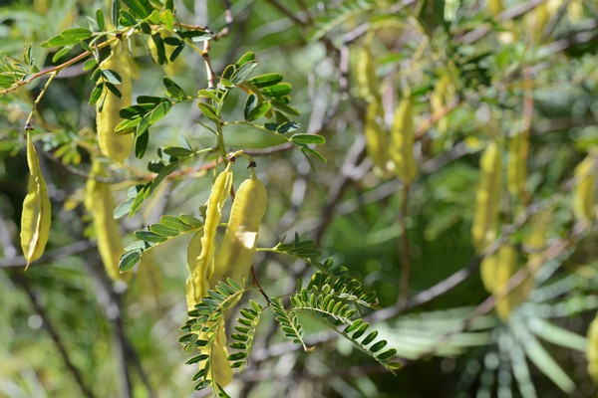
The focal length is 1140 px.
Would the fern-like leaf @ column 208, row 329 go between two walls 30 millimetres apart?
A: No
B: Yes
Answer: B
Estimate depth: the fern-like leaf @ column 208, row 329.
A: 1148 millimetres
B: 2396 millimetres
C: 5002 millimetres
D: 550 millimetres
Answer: D
